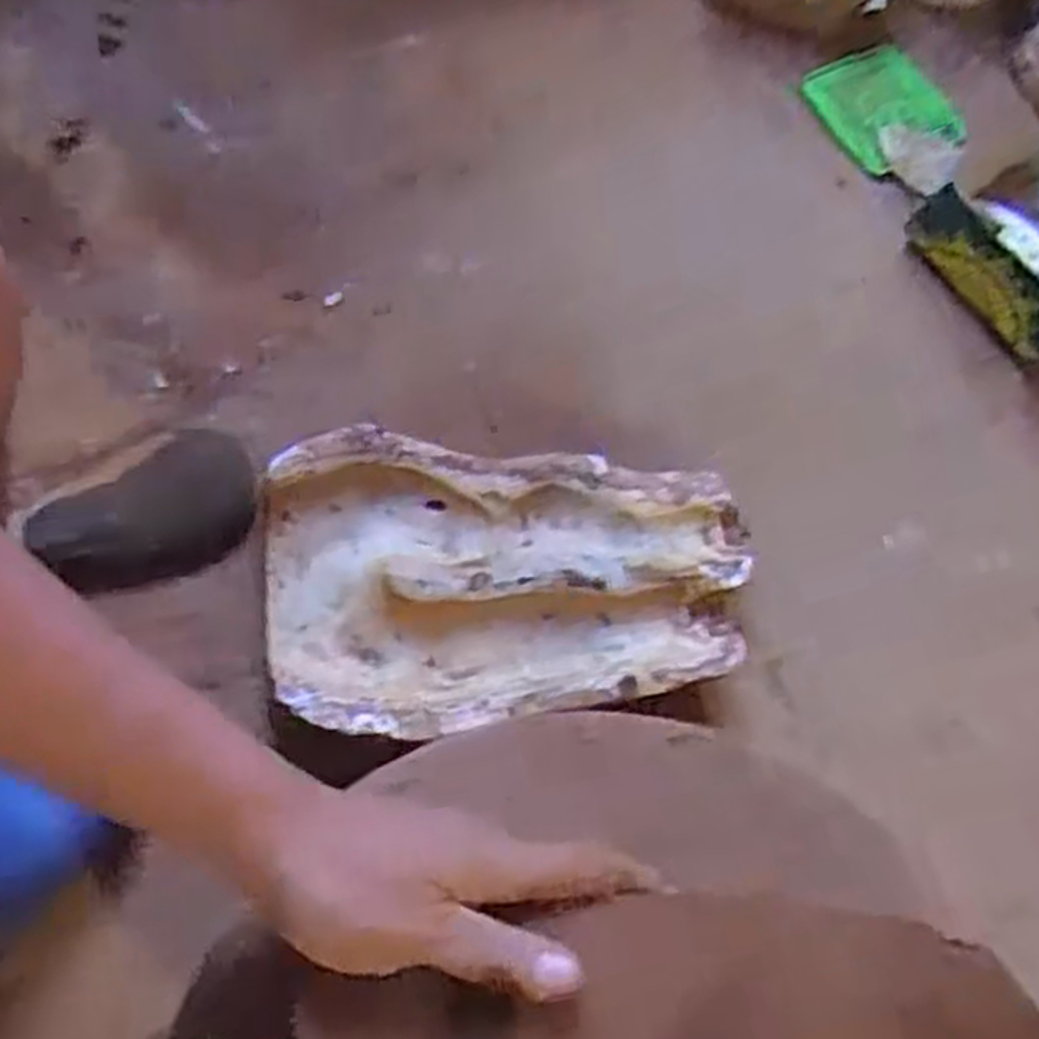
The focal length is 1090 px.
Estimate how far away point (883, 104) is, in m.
1.118
